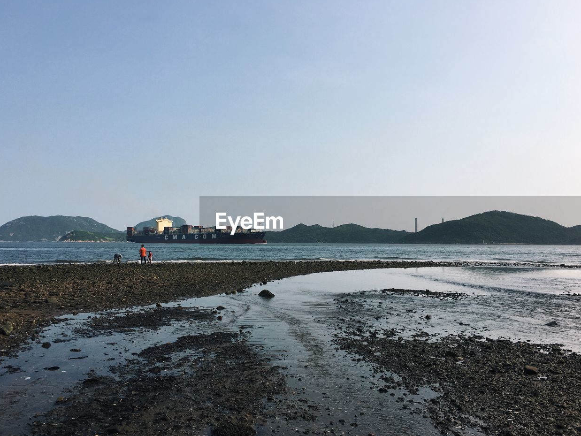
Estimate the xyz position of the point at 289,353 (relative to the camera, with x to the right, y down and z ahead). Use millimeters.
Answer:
(-35, 3710, 9702)

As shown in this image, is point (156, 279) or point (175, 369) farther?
point (156, 279)

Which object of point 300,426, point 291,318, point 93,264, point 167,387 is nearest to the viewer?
point 300,426

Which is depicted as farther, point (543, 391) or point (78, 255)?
point (78, 255)

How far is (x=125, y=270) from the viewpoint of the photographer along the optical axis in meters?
33.4

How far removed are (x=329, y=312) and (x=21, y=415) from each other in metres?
12.2

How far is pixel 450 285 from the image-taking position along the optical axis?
2908 cm

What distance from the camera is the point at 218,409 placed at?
6.14m

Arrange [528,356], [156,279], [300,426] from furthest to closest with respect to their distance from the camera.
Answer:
[156,279], [528,356], [300,426]

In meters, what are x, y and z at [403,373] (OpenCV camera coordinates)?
(2.64, 3.64, 8.30)

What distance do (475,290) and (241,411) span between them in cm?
2427

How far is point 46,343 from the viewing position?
9.91 meters

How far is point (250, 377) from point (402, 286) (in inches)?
886

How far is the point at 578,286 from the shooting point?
29.7 m

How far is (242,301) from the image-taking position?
18.8 meters

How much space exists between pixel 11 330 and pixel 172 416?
8409 mm

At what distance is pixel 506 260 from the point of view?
71116 mm

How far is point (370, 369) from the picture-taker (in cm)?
862

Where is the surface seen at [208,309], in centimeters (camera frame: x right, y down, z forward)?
(-373, 419, 1620)

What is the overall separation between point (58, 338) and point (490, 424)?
445 inches

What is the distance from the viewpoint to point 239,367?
837 cm

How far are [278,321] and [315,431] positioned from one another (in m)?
8.44

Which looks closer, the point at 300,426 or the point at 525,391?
the point at 300,426
